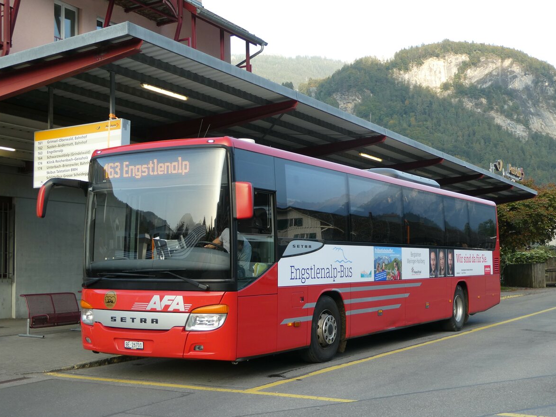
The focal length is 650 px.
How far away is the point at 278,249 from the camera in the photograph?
9.00 metres

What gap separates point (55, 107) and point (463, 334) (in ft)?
33.8

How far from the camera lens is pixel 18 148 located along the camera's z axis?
1557cm

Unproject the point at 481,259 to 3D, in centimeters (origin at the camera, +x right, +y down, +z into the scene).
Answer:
(522, 129, 1662)

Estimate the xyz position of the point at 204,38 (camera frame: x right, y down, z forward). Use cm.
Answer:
(-262, -604, 2307)

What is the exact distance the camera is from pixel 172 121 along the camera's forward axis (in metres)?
16.0

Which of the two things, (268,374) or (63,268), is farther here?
(63,268)

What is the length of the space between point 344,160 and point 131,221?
14526mm

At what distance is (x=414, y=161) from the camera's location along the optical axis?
75.5 ft

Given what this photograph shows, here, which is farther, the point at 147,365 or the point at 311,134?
the point at 311,134

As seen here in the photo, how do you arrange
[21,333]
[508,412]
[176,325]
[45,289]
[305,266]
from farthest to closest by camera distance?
[45,289], [21,333], [305,266], [176,325], [508,412]

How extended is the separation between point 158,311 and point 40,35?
11569 millimetres

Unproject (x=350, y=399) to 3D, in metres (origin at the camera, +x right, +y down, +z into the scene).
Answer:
(0.81, 2.13, 7.24)

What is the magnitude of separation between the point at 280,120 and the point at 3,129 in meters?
6.45

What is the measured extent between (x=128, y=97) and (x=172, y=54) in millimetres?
3336

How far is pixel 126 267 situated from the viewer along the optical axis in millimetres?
8434

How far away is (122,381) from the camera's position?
868cm

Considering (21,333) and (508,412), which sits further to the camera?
(21,333)

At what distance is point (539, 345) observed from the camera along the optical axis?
1175 centimetres

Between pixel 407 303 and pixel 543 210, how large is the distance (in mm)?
23036

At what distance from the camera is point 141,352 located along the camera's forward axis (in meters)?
8.27

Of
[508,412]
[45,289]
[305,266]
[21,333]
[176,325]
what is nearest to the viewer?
[508,412]

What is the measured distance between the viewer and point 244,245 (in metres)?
8.34
